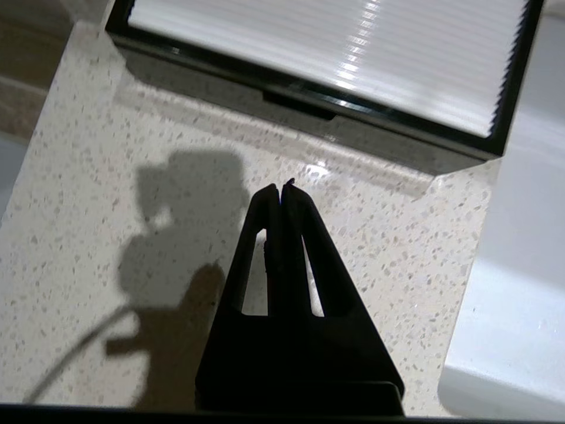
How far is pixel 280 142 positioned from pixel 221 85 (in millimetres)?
65

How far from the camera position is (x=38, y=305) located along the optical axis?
240 mm

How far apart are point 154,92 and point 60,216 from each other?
106 millimetres

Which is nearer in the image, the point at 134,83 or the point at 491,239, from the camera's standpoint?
the point at 134,83

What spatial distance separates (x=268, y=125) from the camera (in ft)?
0.871

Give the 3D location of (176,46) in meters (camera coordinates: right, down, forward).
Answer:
(-0.055, -0.086, 0.195)

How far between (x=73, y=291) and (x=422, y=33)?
26.2 cm

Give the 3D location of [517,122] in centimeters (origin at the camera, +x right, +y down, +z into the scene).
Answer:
(24.9, -9.6, 43.0)

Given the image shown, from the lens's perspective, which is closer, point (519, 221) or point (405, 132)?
point (405, 132)

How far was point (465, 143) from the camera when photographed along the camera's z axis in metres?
0.207

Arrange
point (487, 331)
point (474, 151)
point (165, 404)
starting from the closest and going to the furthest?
point (474, 151)
point (165, 404)
point (487, 331)

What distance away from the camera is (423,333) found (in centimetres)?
26.6

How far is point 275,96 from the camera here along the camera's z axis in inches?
8.36

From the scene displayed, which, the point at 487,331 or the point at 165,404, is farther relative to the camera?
the point at 487,331

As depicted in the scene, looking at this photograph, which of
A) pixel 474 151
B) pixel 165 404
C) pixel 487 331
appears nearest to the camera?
pixel 474 151

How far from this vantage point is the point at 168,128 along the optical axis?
258mm

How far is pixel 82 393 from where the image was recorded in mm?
239

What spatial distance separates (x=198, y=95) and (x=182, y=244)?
99mm

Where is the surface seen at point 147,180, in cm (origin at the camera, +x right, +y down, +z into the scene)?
(-9.2, -2.2, 25.4)

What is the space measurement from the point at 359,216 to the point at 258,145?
0.278 ft

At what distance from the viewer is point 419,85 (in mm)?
207

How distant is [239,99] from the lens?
0.762ft

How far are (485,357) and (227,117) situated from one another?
13.82 inches
